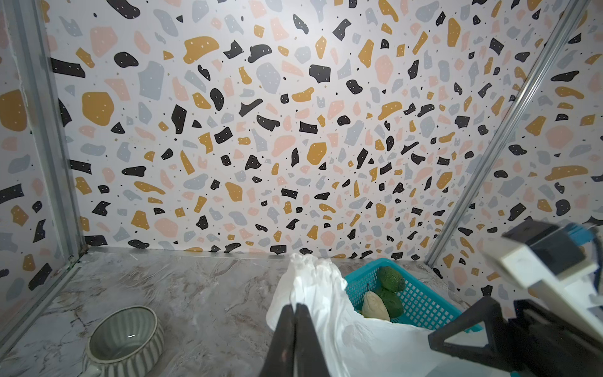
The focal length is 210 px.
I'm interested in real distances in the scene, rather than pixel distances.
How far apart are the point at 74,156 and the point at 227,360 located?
521 millimetres

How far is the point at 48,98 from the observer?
0.402 m

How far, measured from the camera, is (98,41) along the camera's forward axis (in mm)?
400

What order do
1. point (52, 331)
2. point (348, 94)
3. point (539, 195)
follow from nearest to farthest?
point (52, 331) → point (348, 94) → point (539, 195)

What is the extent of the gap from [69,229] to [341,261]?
76.6 centimetres

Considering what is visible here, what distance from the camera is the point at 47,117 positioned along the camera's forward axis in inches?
16.14

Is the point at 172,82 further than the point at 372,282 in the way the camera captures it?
No

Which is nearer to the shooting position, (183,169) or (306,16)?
(306,16)

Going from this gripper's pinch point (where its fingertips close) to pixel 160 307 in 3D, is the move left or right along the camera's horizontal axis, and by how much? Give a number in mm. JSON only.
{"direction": "left", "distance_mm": 295}

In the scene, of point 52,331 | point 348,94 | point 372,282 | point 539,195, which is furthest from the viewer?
point 539,195

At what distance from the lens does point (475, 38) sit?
0.580 meters

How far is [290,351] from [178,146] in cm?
55.2

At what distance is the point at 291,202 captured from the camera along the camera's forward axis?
656mm

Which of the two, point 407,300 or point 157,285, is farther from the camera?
point 407,300

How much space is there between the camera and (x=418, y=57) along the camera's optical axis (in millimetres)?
565

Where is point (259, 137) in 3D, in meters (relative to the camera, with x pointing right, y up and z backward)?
(-0.099, 0.150, -0.551)

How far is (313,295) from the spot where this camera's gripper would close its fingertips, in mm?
33

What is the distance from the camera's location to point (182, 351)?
1.297ft

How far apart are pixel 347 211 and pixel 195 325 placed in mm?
518

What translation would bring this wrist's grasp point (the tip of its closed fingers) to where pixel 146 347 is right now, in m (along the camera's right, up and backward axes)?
(-0.228, -0.158, -0.226)

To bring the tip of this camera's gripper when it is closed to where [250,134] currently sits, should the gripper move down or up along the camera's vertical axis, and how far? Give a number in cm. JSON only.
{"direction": "up", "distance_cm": 20.5}

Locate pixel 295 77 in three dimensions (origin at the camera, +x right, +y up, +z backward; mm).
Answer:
(-6, 275, -514)

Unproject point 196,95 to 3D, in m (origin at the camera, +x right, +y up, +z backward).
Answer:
(-0.229, 0.219, -0.476)

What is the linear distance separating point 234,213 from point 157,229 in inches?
8.21

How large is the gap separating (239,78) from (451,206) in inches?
34.01

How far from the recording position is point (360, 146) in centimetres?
63.5

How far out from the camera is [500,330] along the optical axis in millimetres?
217
